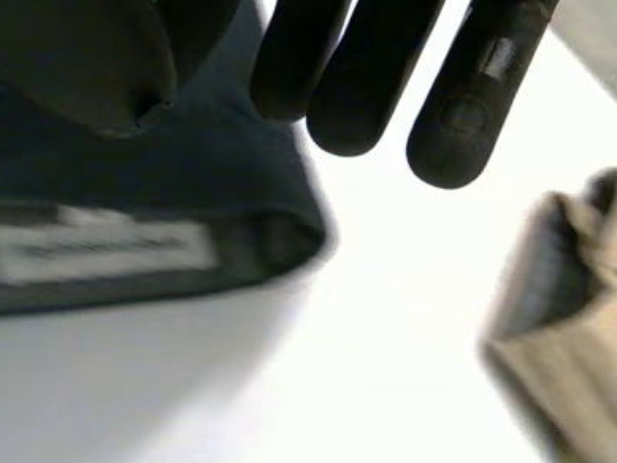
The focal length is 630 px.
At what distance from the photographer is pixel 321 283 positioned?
0.250 metres

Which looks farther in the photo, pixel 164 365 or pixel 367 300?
pixel 367 300

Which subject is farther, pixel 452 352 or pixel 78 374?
pixel 452 352

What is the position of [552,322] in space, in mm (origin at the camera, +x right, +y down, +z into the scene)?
(113, 42, 306)

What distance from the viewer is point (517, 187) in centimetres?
38.9

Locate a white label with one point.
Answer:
(95, 251)

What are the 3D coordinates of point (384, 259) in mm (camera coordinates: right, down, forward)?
(33, 12, 280)

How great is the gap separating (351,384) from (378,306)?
0.130ft

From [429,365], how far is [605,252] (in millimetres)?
94

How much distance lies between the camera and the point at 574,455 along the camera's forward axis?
0.911 feet

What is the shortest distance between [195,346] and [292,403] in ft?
0.129

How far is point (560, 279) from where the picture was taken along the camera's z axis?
0.333 meters

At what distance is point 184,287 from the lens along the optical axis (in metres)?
0.204

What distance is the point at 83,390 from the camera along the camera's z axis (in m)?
0.173

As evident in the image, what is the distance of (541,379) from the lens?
0.850 ft

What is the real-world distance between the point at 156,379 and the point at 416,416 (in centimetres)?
10.7

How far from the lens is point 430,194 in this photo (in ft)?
1.077

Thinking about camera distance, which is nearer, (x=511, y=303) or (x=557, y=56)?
(x=511, y=303)
